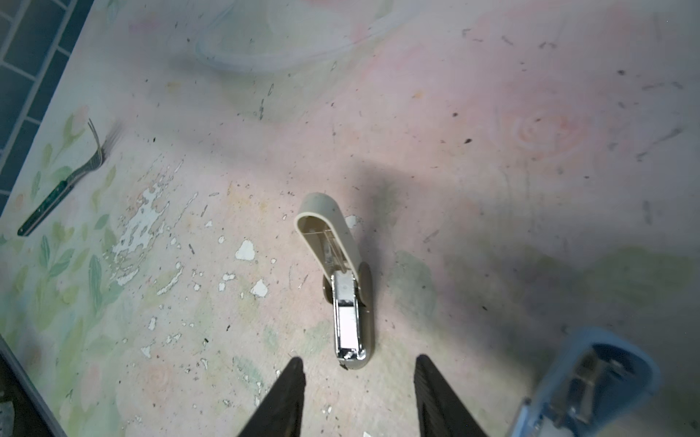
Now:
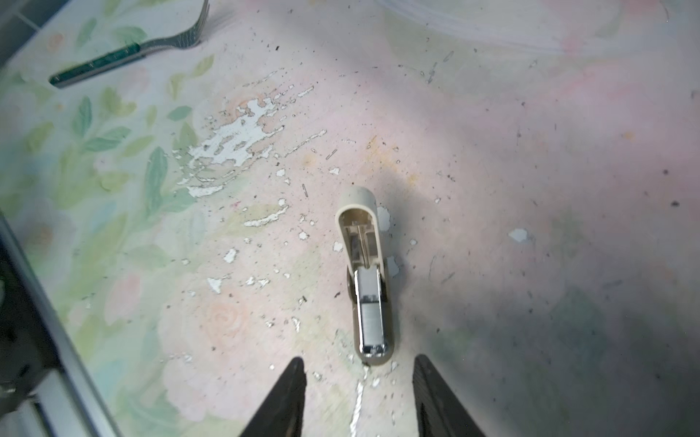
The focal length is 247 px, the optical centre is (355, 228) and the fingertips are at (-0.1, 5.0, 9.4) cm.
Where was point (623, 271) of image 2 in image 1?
[437, 220]
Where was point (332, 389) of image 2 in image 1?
[238, 409]
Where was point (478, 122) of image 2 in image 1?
[302, 136]
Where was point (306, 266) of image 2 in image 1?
[203, 312]
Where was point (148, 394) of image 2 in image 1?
out of view
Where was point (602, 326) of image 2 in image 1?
[429, 278]
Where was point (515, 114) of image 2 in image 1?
[328, 117]
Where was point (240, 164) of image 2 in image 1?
[146, 245]
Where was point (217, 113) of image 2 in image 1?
[125, 211]
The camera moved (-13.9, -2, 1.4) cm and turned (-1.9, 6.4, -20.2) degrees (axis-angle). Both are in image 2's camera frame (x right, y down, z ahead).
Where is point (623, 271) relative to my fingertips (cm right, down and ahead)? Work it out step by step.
Match in image 1: (437, 220)
Lens distortion: small
With the camera's turn undone = (437, 220) rotated by (1.9, -6.4, 20.2) degrees = (407, 236)
Disparity in x = 407 - 623 = -216 px
Pixels from centre = 407 - 355 = 52 px
Depth = (focal length × move right - pixels from centre × move ahead) / disparity = (247 × (-13.9) - 52 × 1.4) / (-216) = (-3433.3 - 72.8) / (-216) = -3506.1 / (-216) = 16.2 cm
Right of the camera ≈ 17.7 cm
Down from the camera ≈ 2.6 cm
From the fingertips = (right, down, depth) - fingertips = (17.7, 2.6, 16.2) - (-0.1, 5.0, 9.4) = (17.8, -2.4, 6.8) cm
If I closed now, would that point be between the fingertips? no
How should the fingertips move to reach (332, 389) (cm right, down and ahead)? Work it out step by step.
Match in image 1: (238, 409)
Lens distortion: small
With the camera's turn undone = (238, 409) rotated by (1.9, -6.4, 20.2) degrees = (147, 351)
Disparity in x = 147 - 332 = -185 px
Pixels from centre = 147 - 355 = -208 px
Depth = (focal length × move right - pixels from centre × move ahead) / disparity = (247 × (-13.9) - (-208) × 1.4) / (-185) = (-3433.3 - (-291.2)) / (-185) = -3142.1 / (-185) = 17.0 cm
Right of the camera ≈ -1.6 cm
Down from the camera ≈ 10.3 cm
From the fingertips = (right, down, depth) - fingertips = (-1.6, 10.3, 17.0) - (-0.1, 5.0, 9.4) = (-1.5, 5.3, 7.6) cm
If I closed now, would that point be between the fingertips? no
